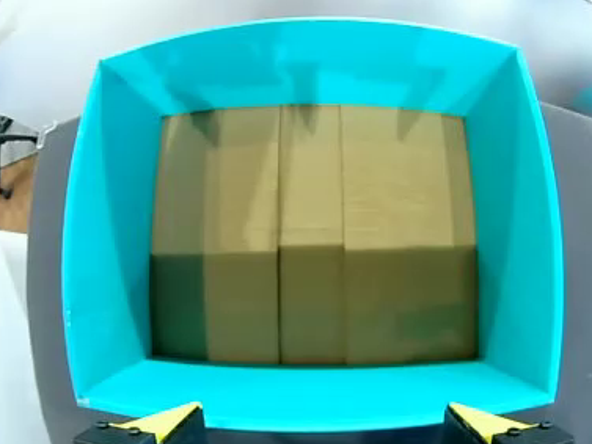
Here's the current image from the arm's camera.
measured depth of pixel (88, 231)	24 centimeters.
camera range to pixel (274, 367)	30 centimeters.
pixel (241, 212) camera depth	34 centimeters.
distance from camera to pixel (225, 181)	35 centimeters.
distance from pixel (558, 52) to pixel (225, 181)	123 centimeters.
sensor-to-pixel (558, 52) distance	79 centimeters.
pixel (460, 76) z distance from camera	27 centimeters.
